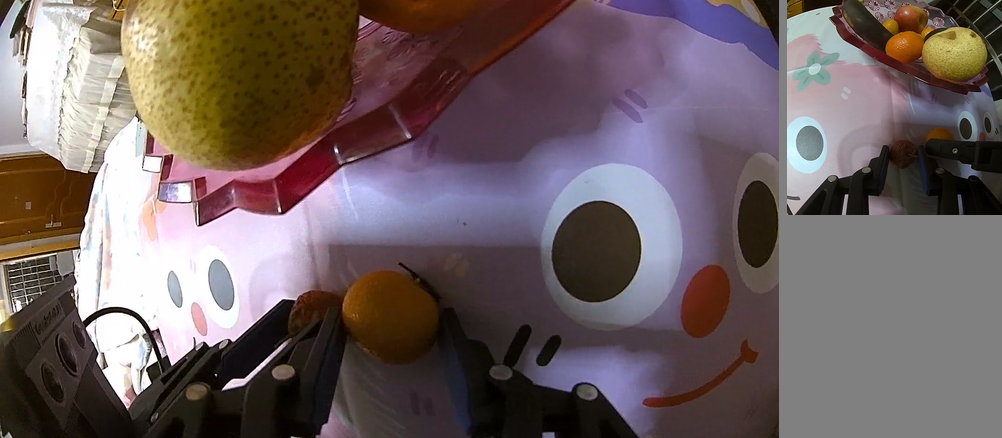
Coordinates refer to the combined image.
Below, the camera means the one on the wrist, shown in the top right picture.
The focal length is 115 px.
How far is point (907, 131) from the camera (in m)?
0.148
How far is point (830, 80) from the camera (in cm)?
12.6
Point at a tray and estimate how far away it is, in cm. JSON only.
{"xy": [929, 78], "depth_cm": 8.7}
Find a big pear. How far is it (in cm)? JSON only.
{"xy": [955, 54], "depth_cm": 7.8}
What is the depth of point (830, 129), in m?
0.115
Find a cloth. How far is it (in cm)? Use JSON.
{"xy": [831, 98], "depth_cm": 12.2}
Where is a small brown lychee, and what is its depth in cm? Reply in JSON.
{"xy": [903, 156], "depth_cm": 11.1}
